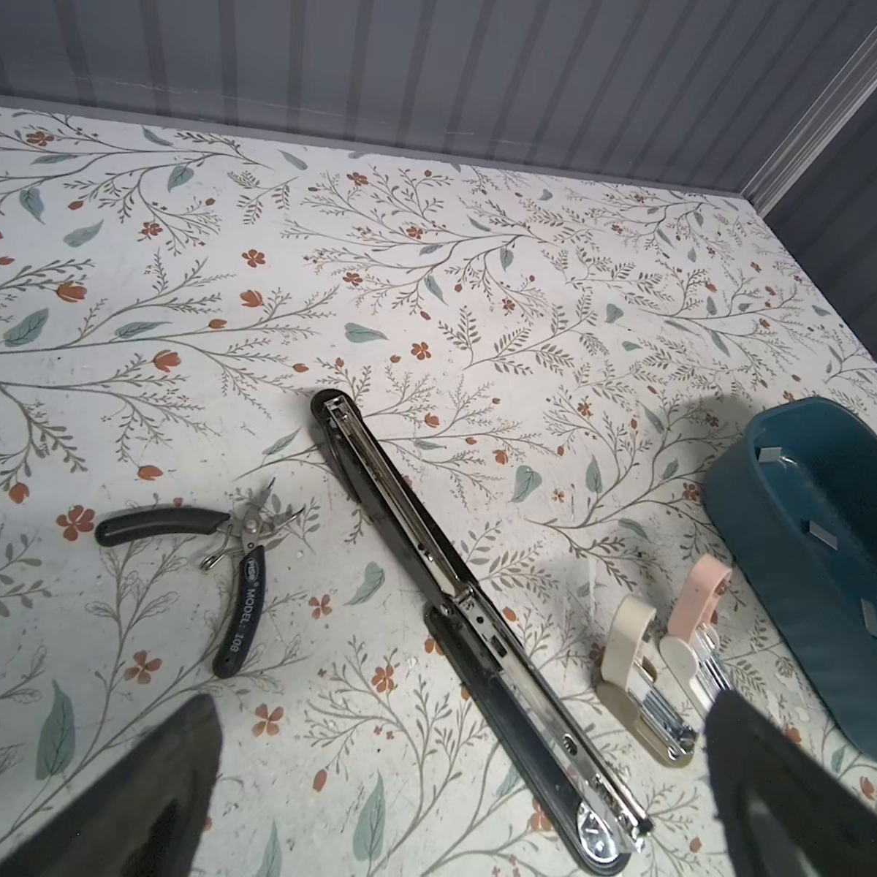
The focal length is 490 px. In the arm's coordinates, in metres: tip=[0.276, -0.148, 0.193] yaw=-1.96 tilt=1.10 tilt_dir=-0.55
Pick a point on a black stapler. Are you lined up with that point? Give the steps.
Black stapler: pixel (443, 593)
Spot straight below the gripper: (346, 775)
Gap right in the image: about 0.040 m
Gap up in the image: about 0.077 m
Image right, in the arm's axes = (cos(yaw), sin(yaw)) = (cos(-1.96), sin(-1.96)) = (-0.379, -0.925)
Image up, in the arm's axes = (-sin(yaw), cos(yaw)) = (0.925, -0.379)
Move = gap right * image right + gap up * image up = 0.040 * (-0.379, -0.925) + 0.077 * (0.925, -0.379) = (0.056, -0.066) m
New position = tip + move = (0.276, -0.148) + (0.056, -0.066) = (0.332, -0.214) m
Length of the move = sqrt(0.056^2 + (-0.066)^2) = 0.087 m
Lined up (within 0.02 m)? 0.087 >= 0.02, so no
